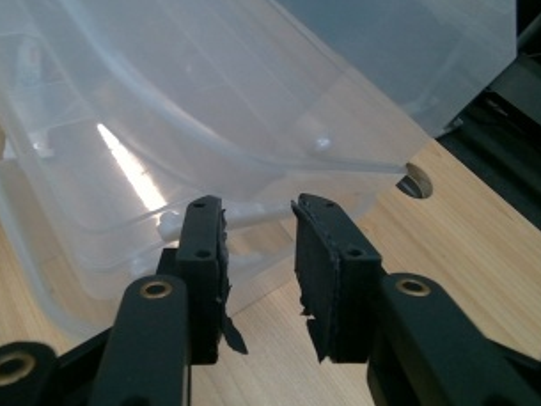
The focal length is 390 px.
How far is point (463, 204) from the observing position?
40.8cm

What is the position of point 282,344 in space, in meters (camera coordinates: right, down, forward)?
(0.008, 0.095, 0.261)

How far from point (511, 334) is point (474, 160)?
1.50 m

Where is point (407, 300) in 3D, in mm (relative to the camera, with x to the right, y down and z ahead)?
(23, 17, 69)

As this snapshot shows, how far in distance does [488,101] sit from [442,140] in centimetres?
45.2

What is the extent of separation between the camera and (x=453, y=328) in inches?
2.43

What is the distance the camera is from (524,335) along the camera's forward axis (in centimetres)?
33.5

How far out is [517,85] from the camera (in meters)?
1.47

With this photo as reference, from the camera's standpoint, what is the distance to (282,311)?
0.27 m

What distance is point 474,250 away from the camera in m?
0.37

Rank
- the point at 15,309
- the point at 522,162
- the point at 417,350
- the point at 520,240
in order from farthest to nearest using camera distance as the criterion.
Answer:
the point at 522,162 → the point at 520,240 → the point at 15,309 → the point at 417,350

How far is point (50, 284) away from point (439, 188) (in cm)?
36.4

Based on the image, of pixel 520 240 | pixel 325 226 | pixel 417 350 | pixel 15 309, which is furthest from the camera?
pixel 520 240

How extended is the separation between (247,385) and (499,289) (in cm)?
24.4

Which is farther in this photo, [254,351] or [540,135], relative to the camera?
[540,135]

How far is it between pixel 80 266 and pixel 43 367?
8.29 inches

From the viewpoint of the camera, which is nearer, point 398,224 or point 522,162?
point 398,224

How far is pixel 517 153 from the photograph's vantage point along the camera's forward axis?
178.3cm

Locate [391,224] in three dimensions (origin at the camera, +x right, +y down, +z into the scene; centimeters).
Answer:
(10.6, 1.9, 35.8)

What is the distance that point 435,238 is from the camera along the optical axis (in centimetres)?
36.7

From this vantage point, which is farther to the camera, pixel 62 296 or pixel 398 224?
pixel 398 224

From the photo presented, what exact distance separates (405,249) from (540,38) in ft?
4.84

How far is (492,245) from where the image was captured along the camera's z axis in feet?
1.27
